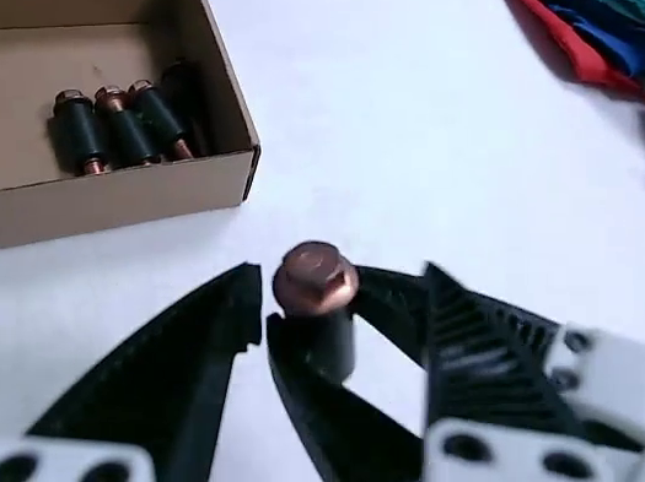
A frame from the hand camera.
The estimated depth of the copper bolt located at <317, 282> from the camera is 130 millimeters.
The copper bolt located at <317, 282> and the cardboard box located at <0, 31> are 302 millimeters apart.
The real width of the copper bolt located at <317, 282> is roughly 19 millimeters.
